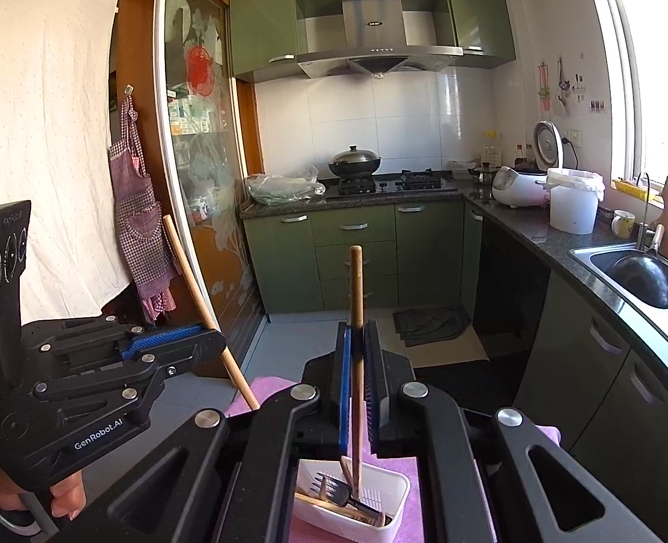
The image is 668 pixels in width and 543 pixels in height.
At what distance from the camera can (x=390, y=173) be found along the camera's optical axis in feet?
6.658

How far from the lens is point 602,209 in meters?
0.862

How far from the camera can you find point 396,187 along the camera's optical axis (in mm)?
1712

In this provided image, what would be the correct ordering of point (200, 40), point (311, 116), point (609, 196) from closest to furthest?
point (609, 196) < point (200, 40) < point (311, 116)

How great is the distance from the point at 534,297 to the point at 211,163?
154.4cm

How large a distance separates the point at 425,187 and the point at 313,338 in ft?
3.671

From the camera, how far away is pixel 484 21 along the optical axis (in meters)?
1.179

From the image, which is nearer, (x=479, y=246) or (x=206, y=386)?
(x=479, y=246)

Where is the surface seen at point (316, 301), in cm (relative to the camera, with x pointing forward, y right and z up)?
(191.6, -11.3, -19.0)

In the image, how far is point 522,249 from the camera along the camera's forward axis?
936 mm

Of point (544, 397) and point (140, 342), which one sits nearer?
point (140, 342)

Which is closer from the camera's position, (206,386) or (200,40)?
(200,40)

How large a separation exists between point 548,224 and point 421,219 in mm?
751

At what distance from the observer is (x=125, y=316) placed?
1671 millimetres

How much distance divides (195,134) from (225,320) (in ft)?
3.024

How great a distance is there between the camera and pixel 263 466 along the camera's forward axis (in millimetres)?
57

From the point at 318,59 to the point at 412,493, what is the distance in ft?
5.756

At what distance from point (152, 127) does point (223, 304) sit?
90.9 centimetres

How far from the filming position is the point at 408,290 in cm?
183.2

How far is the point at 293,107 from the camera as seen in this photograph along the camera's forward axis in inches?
74.13

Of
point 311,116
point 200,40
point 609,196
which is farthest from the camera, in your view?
point 311,116

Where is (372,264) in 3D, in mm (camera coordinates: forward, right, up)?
(1761, 223, 43)

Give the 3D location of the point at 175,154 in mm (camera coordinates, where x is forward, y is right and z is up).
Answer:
(1086, -672, 478)
